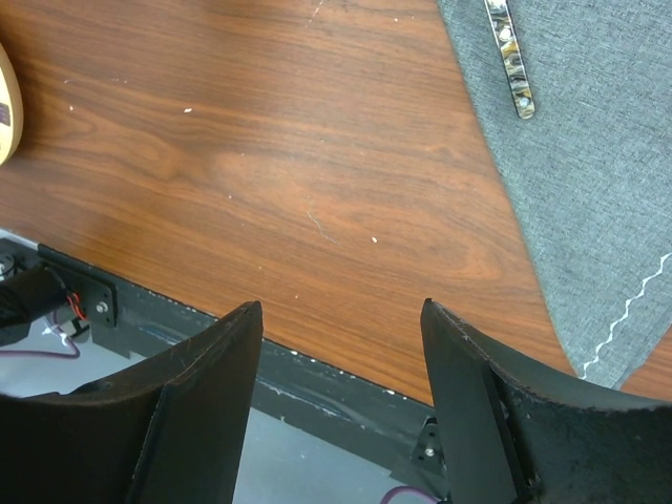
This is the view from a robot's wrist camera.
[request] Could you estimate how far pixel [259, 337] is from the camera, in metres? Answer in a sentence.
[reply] It's 0.144m away.
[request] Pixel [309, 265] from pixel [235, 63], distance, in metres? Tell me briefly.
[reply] Just about 0.193m.
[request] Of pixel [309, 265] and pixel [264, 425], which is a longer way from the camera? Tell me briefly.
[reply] pixel [264, 425]
